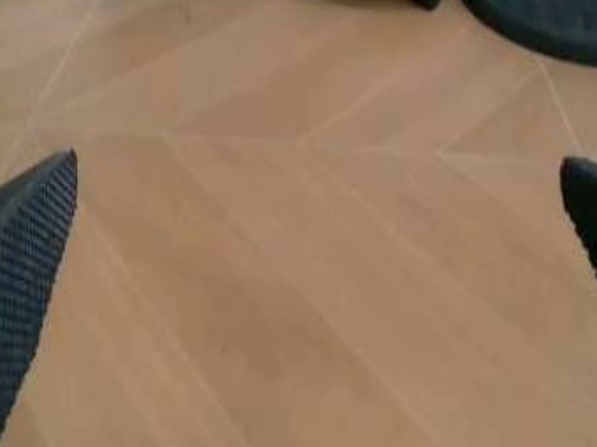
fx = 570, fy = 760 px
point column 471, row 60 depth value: 97.4 cm
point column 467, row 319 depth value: 65.7 cm
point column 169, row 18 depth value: 101.5 cm
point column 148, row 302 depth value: 64.3 cm
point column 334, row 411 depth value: 58.1 cm
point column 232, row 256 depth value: 69.0 cm
